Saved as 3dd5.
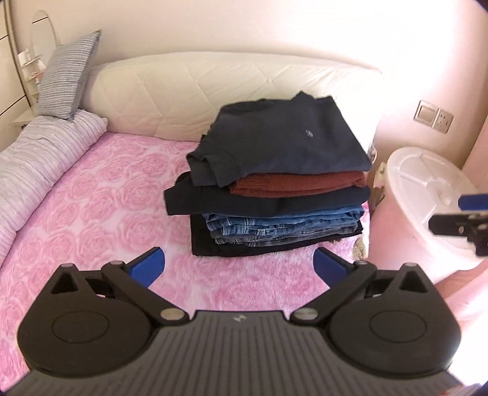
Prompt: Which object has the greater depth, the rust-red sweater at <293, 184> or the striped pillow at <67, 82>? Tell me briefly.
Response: Looks like the striped pillow.

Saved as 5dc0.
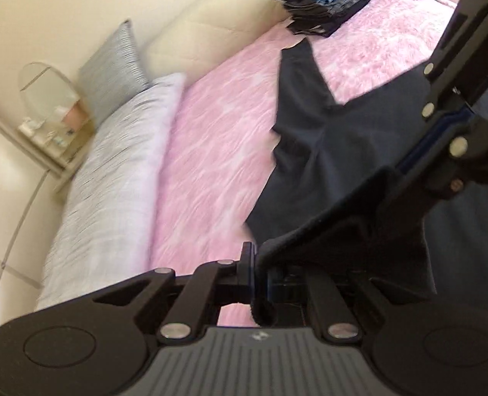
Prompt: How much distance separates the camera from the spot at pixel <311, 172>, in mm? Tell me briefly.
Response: Looks like 473mm.

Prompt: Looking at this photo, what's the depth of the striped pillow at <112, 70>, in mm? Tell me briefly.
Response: Roughly 1075mm.

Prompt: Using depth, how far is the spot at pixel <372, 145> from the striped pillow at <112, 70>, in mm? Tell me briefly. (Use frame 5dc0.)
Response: 1131mm or so.

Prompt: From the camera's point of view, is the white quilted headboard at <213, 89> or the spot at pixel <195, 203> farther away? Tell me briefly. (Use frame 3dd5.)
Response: The white quilted headboard at <213, 89>, it's more distant.

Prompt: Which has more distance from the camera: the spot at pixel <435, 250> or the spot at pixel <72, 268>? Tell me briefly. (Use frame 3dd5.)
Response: I think the spot at pixel <435, 250>.

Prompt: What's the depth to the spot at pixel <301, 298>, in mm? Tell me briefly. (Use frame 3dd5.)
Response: 387mm from the camera.

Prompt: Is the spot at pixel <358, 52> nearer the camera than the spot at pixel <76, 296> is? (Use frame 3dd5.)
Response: nope

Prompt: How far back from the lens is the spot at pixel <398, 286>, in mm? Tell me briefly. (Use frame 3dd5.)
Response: Maybe 65mm.

